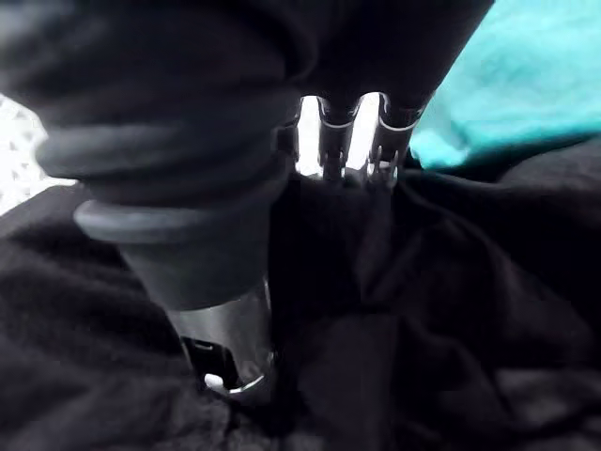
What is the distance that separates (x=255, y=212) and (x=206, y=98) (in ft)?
0.079

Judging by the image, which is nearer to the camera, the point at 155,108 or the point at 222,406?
the point at 155,108

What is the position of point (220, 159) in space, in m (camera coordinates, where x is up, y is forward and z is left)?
(0.014, 0.052, 0.013)

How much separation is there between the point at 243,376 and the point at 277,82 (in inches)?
2.96

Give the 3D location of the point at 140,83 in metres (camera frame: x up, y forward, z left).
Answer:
(0.023, 0.042, 0.023)

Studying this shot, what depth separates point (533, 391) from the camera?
0.097m

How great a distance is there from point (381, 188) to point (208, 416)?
10.5 cm

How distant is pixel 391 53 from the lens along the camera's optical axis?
6.6cm

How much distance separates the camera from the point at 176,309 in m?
0.068

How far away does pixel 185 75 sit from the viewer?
0.042 metres

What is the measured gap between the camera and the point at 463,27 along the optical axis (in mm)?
61

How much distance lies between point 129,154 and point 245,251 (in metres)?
0.030

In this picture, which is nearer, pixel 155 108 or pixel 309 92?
pixel 155 108

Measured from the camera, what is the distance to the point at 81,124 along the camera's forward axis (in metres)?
0.047

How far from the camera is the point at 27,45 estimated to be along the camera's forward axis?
0.038 meters

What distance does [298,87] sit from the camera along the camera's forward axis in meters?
0.062

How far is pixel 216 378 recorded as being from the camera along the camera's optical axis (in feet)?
0.263

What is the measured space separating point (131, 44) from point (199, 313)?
54 millimetres

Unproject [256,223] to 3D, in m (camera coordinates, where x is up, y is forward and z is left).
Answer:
(0.003, 0.063, 0.008)

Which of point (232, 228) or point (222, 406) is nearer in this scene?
point (232, 228)

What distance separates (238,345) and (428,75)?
0.283ft
